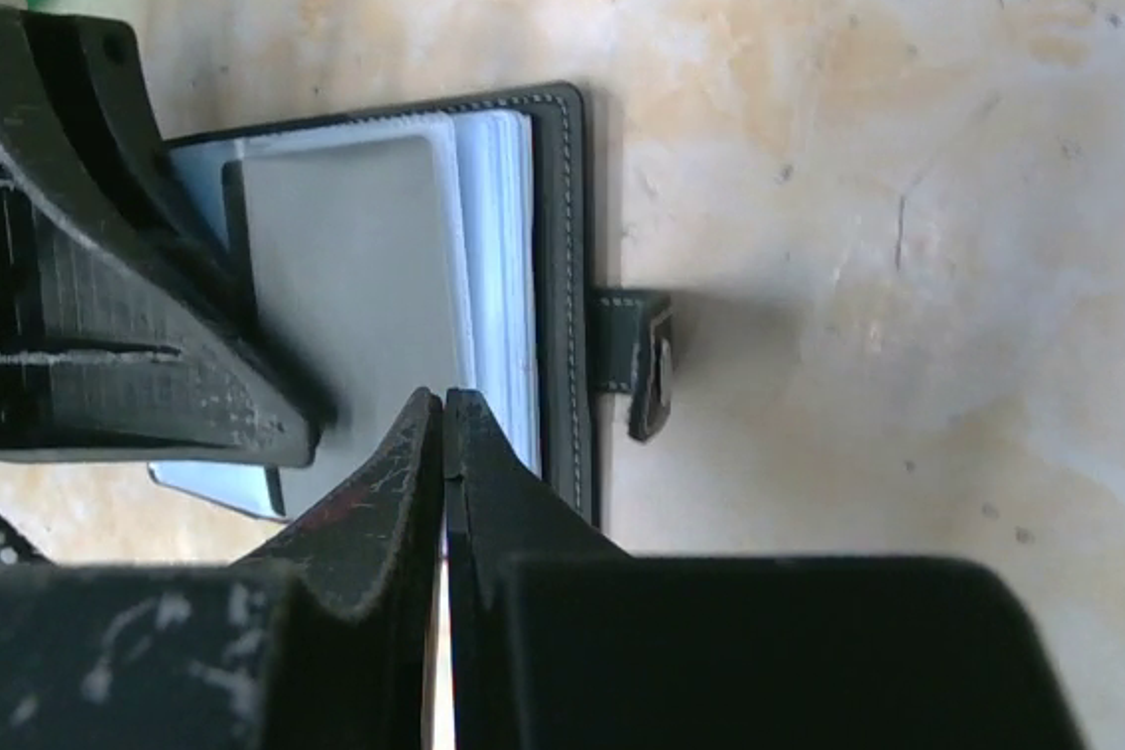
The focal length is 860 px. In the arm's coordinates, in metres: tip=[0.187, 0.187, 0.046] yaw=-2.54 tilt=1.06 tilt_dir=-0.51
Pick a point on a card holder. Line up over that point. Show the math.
Card holder: pixel (568, 302)
Going straight down, the gripper lands at: (535, 393)
Offset right in the picture ≈ 0.007 m
Offset up in the picture ≈ 0.018 m
Picture right, in the arm's axes = (cos(yaw), sin(yaw)) = (cos(-2.54), sin(-2.54)) = (-0.824, -0.566)
Picture up, in the arm's axes = (-sin(yaw), cos(yaw)) = (0.566, -0.824)
Move = offset right × picture right + offset up × picture up = 0.007 × (-0.824, -0.566) + 0.018 × (0.566, -0.824) = (0.004, -0.019) m
Target = tip + move = (0.187, 0.187) + (0.004, -0.019) = (0.191, 0.168) m
Distance to move = √(0.004² + (-0.019)²) = 0.019 m
Already lined up (within 0.02 m)? 0.019 < 0.02, so yes
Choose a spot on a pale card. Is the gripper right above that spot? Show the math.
Pale card: pixel (356, 270)
Going straight down, the gripper lands at: (535, 393)
Offset right in the picture ≈ -0.043 m
Offset up in the picture ≈ 0.025 m
Picture right, in the arm's axes = (cos(yaw), sin(yaw)) = (cos(-2.54), sin(-2.54)) = (-0.824, -0.566)
Picture up, in the arm's axes = (-sin(yaw), cos(yaw)) = (0.566, -0.824)
Move = offset right × picture right + offset up × picture up = -0.043 × (-0.824, -0.566) + 0.025 × (0.566, -0.824) = (0.050, 0.004) m
Target = tip + move = (0.187, 0.187) + (0.050, 0.004) = (0.237, 0.191) m
Distance to move = √(0.050² + 0.004²) = 0.050 m
Lined up (within 0.02 m)? 0.050 ≥ 0.02, so no
